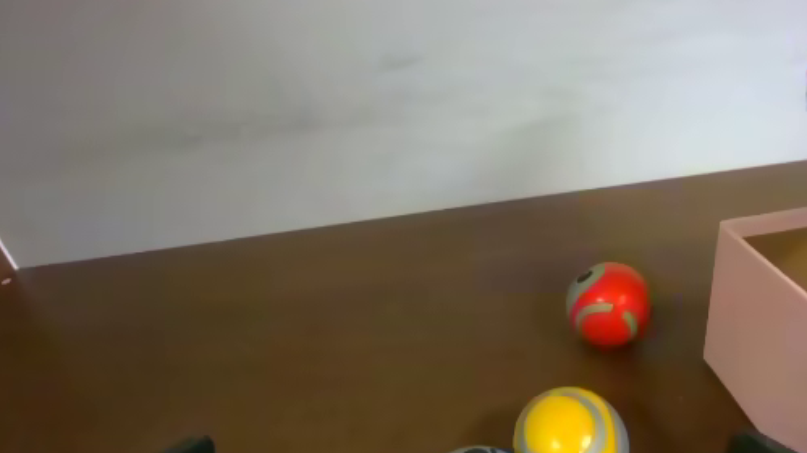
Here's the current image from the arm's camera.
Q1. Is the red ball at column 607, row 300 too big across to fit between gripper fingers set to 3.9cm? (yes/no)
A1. yes

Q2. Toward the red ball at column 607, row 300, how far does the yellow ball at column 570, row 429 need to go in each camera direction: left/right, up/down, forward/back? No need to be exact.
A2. right by 4cm, up by 6cm, forward by 10cm

